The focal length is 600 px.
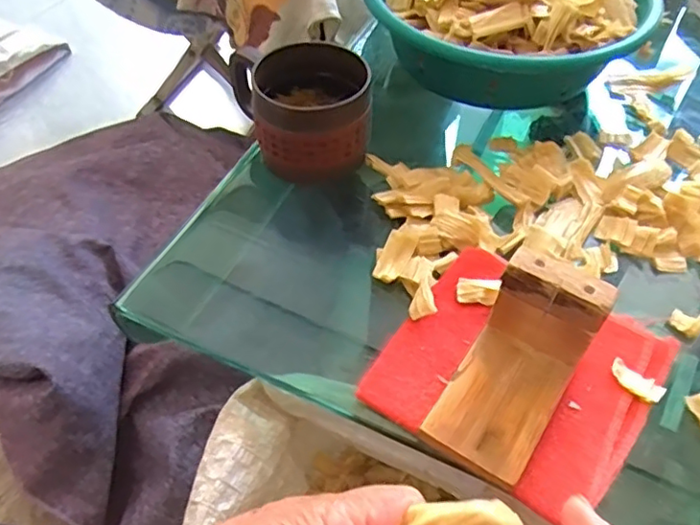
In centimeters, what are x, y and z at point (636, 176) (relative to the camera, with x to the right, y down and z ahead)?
(22.9, -6.9, 48.2)

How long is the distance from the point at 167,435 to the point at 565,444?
43.4 centimetres

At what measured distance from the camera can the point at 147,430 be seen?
0.644 metres

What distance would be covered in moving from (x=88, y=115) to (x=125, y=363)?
0.879 meters

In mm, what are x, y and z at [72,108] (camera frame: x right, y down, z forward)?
(-612, -339, 1327)

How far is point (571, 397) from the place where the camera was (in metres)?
0.376

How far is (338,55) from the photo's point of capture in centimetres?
51.4

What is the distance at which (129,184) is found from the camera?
743 mm

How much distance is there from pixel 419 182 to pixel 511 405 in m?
0.202

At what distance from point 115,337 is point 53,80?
0.943 meters

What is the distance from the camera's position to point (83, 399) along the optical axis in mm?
584

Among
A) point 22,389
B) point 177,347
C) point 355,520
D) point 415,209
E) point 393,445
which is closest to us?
point 355,520

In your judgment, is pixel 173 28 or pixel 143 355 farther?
pixel 173 28

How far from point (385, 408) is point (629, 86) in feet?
1.398

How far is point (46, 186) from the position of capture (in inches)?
28.30

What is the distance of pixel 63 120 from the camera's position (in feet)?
4.284

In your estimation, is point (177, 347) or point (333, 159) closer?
point (333, 159)

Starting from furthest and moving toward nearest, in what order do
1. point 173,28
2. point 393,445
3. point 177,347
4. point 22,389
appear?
1. point 173,28
2. point 177,347
3. point 22,389
4. point 393,445

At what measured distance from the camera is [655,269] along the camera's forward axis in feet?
1.465

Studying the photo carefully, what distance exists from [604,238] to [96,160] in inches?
23.36

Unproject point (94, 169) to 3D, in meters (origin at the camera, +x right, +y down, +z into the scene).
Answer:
(-0.316, -0.115, 0.743)

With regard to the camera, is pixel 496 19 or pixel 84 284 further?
pixel 84 284

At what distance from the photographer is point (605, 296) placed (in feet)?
1.081
